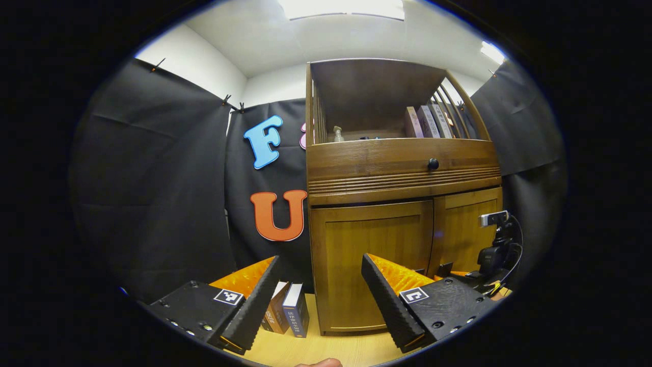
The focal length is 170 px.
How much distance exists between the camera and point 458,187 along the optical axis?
0.264 m

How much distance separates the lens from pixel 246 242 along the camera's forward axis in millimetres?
731

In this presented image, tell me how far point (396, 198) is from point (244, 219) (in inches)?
28.54

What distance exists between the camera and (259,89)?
1.217 meters

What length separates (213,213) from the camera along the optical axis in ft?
2.107

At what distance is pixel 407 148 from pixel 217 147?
0.856 m

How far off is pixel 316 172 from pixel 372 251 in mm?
214

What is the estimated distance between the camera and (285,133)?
2.710ft

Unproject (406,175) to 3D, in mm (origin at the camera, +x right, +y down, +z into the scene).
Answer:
(158, -21, 288)

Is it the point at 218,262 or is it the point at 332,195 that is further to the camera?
the point at 218,262

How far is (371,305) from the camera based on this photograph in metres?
0.290

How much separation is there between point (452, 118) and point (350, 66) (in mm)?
451

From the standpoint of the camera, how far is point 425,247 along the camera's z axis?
27.5 centimetres

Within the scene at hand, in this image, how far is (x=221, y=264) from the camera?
600mm

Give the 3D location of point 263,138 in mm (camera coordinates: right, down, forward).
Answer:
(-339, -293, 819)

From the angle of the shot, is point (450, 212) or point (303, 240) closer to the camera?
point (450, 212)

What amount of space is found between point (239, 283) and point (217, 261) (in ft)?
2.512

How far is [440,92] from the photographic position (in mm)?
469

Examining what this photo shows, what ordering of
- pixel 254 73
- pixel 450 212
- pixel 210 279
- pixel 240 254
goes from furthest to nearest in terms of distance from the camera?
1. pixel 254 73
2. pixel 240 254
3. pixel 210 279
4. pixel 450 212

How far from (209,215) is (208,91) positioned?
792mm

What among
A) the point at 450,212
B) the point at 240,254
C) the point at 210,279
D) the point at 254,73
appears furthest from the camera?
the point at 254,73

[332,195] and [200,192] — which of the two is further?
[200,192]

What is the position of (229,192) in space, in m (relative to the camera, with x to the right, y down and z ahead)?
(-0.495, 0.045, 0.745)
